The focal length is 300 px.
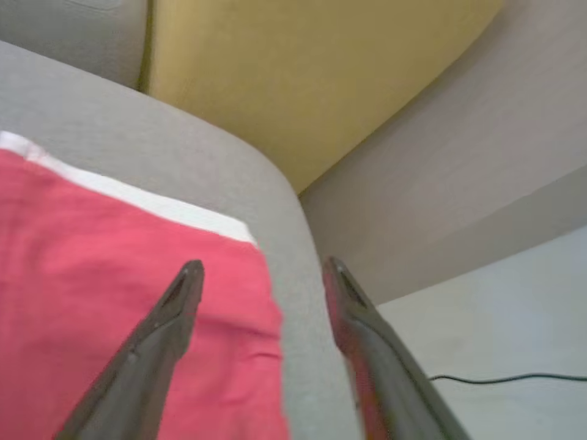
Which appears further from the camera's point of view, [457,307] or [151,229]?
[457,307]

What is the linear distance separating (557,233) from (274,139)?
466 mm

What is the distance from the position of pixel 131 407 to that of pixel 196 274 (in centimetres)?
4.6

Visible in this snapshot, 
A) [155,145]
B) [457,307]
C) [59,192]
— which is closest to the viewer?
[59,192]

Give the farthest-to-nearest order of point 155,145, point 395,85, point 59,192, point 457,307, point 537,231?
point 457,307 → point 537,231 → point 395,85 → point 155,145 → point 59,192

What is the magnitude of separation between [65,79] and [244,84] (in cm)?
18.7

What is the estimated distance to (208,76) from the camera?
1.158 ft

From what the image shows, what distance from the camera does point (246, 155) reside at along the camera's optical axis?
32.9cm

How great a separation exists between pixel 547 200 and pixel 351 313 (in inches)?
16.37

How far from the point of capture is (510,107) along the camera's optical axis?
38.4cm

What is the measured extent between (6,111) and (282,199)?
237 mm

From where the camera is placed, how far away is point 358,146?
1.760 feet

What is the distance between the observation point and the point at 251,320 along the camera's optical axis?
0.198 meters

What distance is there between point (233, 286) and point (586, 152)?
373 mm

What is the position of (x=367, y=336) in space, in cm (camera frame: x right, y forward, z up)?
(1.8, 7.6, -2.9)

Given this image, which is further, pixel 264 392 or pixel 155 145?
pixel 155 145

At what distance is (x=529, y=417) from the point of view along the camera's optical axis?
1.617ft

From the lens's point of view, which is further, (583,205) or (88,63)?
(583,205)

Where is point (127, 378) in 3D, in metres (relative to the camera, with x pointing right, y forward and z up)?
(-0.035, 0.057, -0.033)

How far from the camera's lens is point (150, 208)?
7.77 inches

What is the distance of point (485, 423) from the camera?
0.530 m

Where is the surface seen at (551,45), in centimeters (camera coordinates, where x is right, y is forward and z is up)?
(28.1, 36.1, 19.1)

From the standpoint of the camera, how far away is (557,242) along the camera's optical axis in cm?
53.1
